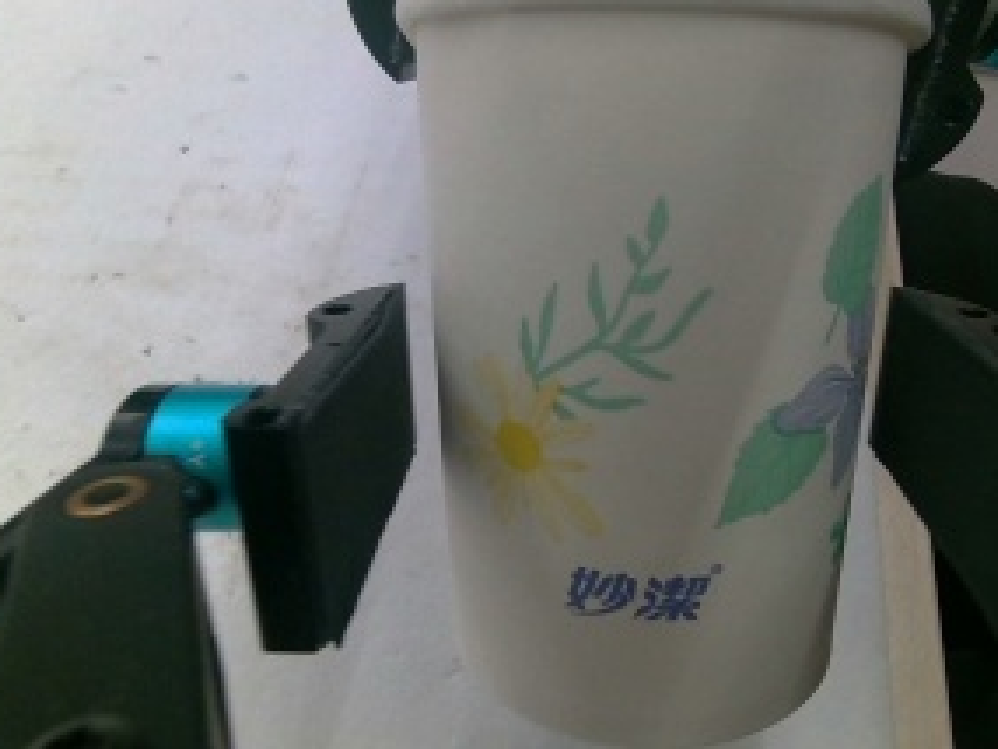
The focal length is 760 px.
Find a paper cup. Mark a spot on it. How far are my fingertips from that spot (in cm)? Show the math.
Where the fingertips would meet: pixel (642, 378), depth ≈ 11.4 cm
Paper cup: pixel (656, 99), depth ≈ 6.6 cm
Forward = object depth - fingertip depth = 6.6 - 11.4 = -4.8 cm
Right of the fingertips ≈ -0.3 cm
Down from the fingertips ≈ -2.7 cm
Straight-line distance = √(forward² + right² + down²) = √((-4.8)² + (-0.3)² + (-2.7)²) = 5.5 cm
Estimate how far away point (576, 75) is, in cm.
6.7
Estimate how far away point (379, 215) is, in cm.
21.5
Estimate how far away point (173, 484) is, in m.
0.06
